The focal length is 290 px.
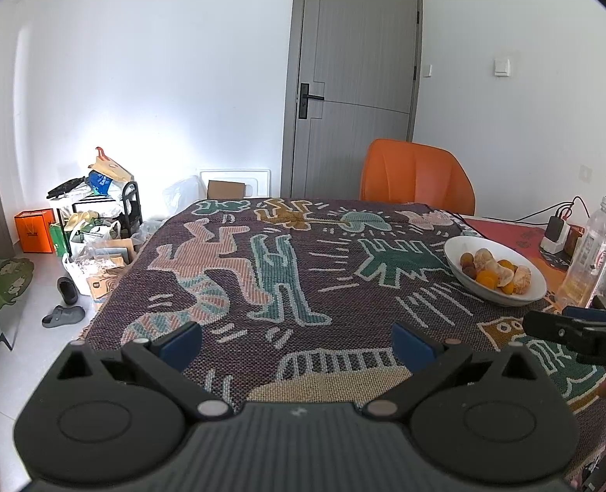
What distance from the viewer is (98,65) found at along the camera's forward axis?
1.310m

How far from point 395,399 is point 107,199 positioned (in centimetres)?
198.3

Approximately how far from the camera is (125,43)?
4.228 ft

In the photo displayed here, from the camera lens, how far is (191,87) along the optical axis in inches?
60.26

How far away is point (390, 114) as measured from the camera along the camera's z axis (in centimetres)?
177.0

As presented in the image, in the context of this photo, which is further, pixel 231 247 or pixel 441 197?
pixel 441 197

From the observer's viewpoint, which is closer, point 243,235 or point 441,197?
point 243,235

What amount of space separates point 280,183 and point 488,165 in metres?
1.281

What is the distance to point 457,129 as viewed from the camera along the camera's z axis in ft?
4.406

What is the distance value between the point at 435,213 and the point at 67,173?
7.743ft

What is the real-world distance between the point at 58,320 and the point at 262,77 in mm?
1855

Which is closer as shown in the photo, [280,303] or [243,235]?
[280,303]

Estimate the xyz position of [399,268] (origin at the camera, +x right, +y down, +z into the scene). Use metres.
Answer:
(0.154, 0.035, 0.445)

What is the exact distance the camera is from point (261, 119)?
169.4 centimetres

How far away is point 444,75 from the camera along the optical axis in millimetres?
1358

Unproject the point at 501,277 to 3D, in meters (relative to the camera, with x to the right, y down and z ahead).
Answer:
(0.319, 0.048, 0.384)

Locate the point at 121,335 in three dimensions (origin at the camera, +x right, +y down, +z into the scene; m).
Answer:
(-0.205, 0.099, 0.269)

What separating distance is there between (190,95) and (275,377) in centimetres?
182.6

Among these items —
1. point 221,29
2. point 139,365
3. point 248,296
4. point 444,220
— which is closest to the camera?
point 139,365

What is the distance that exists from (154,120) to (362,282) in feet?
5.921

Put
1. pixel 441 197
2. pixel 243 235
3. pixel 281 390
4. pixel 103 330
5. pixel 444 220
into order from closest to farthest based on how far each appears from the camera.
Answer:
1. pixel 281 390
2. pixel 103 330
3. pixel 243 235
4. pixel 444 220
5. pixel 441 197

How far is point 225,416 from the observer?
55mm

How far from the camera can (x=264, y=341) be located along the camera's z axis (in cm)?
29.1
